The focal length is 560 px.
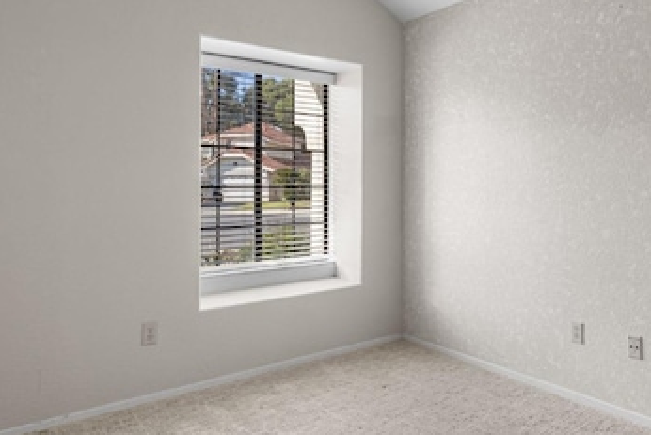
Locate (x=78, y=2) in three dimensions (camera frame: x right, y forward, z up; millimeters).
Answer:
(-1135, 2620, 998)

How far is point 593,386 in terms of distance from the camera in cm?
272

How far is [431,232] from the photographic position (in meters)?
3.65

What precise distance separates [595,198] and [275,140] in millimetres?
2012

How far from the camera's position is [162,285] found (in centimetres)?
297

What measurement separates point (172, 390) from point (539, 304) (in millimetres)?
1988

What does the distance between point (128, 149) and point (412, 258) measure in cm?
196

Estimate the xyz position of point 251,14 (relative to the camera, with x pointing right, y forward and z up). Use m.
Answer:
(-0.41, 3.11, 1.15)

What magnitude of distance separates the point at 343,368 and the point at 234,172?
137cm

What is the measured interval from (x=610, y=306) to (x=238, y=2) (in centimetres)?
251

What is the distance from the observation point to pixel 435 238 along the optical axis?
143 inches

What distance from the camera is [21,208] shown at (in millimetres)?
2558

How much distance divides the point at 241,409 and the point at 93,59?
5.98ft

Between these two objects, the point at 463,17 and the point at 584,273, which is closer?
the point at 584,273

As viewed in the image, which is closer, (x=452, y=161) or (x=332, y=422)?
(x=332, y=422)

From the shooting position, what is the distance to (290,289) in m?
3.57

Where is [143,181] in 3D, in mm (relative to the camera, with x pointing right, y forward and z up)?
(-899, 2868, 187)

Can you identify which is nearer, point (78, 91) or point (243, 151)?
point (78, 91)

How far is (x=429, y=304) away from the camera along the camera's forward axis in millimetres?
3701

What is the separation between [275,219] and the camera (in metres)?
3.73

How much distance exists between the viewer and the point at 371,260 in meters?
3.76
